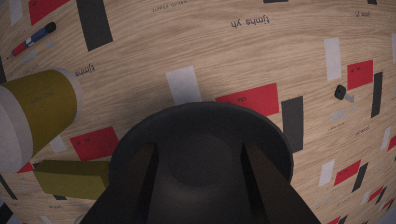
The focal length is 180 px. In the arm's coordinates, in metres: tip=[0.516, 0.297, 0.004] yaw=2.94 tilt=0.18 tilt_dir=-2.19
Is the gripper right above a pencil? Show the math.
Pencil: at (33, 39)
Going straight down, the gripper lands at: (195, 121)
Gap right in the picture ≈ -0.180 m
Gap up in the picture ≈ 0.101 m
Picture right, in the arm's axes = (cos(yaw), sin(yaw)) = (cos(2.94), sin(2.94)) = (-0.980, 0.200)
Picture up, in the arm's axes = (-sin(yaw), cos(yaw)) = (-0.200, -0.980)
Move = gap right * picture right + gap up * picture up = -0.180 * (-0.980, 0.200) + 0.101 * (-0.200, -0.980) = (0.156, -0.135) m
Goal = tip + move = (0.516, 0.297) + (0.156, -0.135) = (0.672, 0.162) m
Length of the move = sqrt(0.156^2 + (-0.135)^2) = 0.206 m
Lined up (within 0.02 m)? 0.206 >= 0.02, so no
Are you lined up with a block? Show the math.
Block: at (73, 177)
Going straight down, the gripper lands at: (195, 121)
Gap right in the picture ≈ -0.147 m
Gap up in the picture ≈ -0.062 m
Picture right, in the arm's axes = (cos(yaw), sin(yaw)) = (cos(2.94), sin(2.94)) = (-0.980, 0.200)
Picture up, in the arm's axes = (-sin(yaw), cos(yaw)) = (-0.200, -0.980)
Move = gap right * picture right + gap up * picture up = -0.147 * (-0.980, 0.200) + (-0.062) * (-0.200, -0.980) = (0.156, 0.031) m
Goal = tip + move = (0.516, 0.297) + (0.156, 0.031) = (0.672, 0.328) m
Length of the move = sqrt(0.156^2 + 0.031^2) = 0.159 m
Lined up (within 0.02 m)? 0.159 >= 0.02, so no
